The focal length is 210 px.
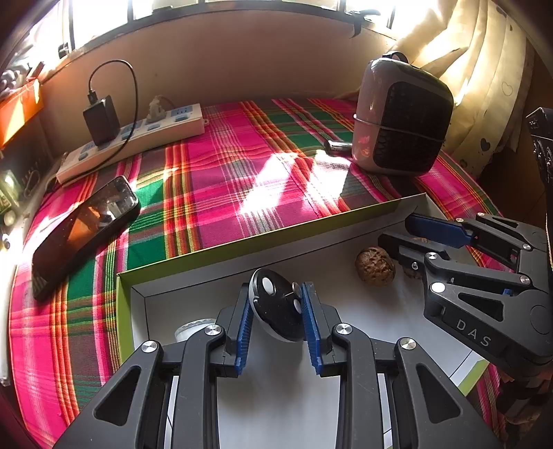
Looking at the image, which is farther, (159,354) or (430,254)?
(430,254)

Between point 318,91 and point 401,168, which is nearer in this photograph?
point 401,168

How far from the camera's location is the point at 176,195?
0.600 ft

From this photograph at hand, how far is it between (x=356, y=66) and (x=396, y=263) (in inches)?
17.57

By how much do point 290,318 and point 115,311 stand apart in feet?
0.412

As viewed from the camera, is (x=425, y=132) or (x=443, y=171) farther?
(x=443, y=171)

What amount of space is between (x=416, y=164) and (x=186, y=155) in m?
0.269

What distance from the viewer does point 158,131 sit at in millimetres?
225

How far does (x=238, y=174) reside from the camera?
0.660ft

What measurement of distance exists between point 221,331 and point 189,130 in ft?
0.857

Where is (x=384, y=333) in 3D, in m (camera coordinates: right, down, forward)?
(0.072, 0.066, 0.118)

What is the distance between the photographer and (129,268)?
135 millimetres

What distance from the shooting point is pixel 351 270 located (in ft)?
0.474

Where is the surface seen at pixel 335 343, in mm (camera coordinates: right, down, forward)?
(23, 43, 74)

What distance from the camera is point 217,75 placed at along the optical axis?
0.308 meters

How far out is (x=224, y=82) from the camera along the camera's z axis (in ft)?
1.060

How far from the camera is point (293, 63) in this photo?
32.1 cm

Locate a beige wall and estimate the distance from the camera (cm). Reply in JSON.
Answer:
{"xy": [225, 58], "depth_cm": 28.5}
